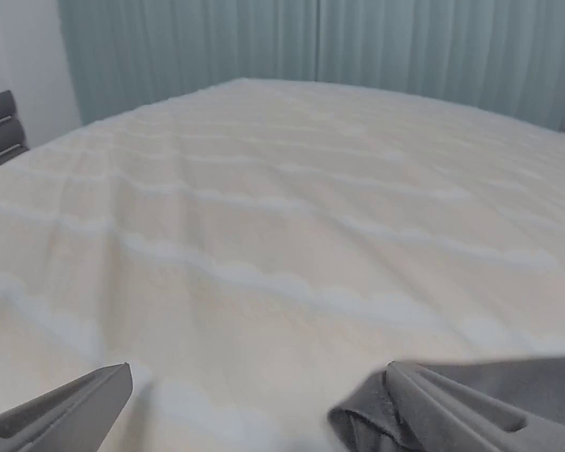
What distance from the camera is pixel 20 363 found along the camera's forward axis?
91mm

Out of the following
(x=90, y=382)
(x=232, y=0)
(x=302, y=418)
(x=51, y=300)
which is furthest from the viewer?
(x=232, y=0)

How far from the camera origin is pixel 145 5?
3.768 ft

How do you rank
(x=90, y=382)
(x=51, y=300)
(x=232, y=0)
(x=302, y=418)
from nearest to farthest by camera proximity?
(x=90, y=382) → (x=302, y=418) → (x=51, y=300) → (x=232, y=0)

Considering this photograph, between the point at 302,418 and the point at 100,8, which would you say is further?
the point at 100,8

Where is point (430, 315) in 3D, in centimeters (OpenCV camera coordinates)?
(8.0, 4.7, 13.6)

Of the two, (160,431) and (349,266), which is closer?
(160,431)

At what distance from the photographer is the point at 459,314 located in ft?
0.45

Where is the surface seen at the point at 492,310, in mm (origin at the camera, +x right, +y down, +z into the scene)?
(126, 48, 139)

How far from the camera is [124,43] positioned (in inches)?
50.82

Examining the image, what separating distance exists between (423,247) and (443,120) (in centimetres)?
50.3

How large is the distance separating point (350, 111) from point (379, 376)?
0.51 meters

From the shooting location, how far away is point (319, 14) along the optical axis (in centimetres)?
106.5

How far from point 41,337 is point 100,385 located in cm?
7.9

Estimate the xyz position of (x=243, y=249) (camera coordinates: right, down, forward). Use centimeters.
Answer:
(-2.5, 1.5, 17.5)

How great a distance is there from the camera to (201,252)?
170 mm

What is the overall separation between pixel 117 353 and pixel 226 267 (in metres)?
0.08

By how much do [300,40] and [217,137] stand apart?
1.09 metres

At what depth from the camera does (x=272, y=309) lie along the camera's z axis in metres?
0.14

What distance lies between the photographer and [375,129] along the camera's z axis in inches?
16.55

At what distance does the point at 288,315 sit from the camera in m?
0.14

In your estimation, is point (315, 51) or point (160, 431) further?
point (315, 51)

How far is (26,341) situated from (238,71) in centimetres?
146.7
